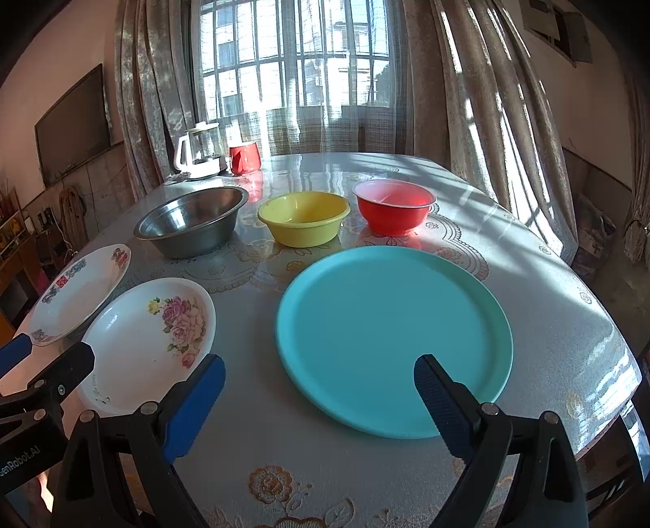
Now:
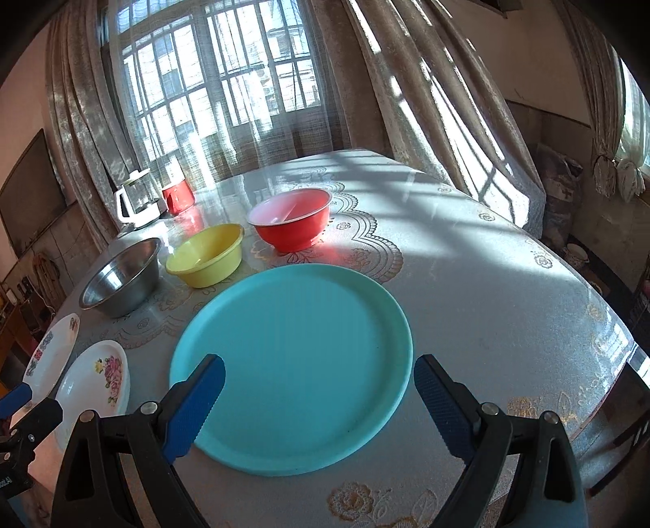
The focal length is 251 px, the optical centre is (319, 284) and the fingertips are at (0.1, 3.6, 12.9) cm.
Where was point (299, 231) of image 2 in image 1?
[401, 218]
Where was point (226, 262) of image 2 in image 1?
[330, 227]
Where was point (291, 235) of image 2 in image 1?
[393, 219]
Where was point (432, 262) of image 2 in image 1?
[509, 275]
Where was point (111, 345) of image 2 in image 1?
[184, 284]
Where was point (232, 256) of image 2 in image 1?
[337, 223]
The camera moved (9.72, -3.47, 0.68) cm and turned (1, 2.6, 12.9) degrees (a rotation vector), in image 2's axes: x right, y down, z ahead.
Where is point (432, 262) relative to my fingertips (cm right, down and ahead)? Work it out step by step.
Match in image 1: (509, 275)
Lens distortion: too large to triangulate
Depth by eye ≈ 25.2 cm
Right of the camera ≈ 12.3 cm
Down from the camera ≈ -2.4 cm
From the fingertips = (right, down, depth) - fingertips = (12.3, -2.4, 25.2) - (0.1, 3.6, 12.9) = (12.2, -6.0, 12.3) cm
If I closed now, would that point be between the fingertips? no
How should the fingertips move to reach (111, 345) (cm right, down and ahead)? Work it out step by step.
Match in image 1: (184, 284)
Lens distortion: too large to triangulate
Depth by eye ≈ 20.0 cm
Right of the camera ≈ -23.1 cm
Down from the camera ≈ 6.8 cm
From the fingertips = (right, down, depth) - fingertips = (-23.1, 6.8, 20.0) - (0.1, 3.6, 12.9) = (-23.2, 3.2, 7.1) cm
If I closed now, would that point be between the fingertips? no
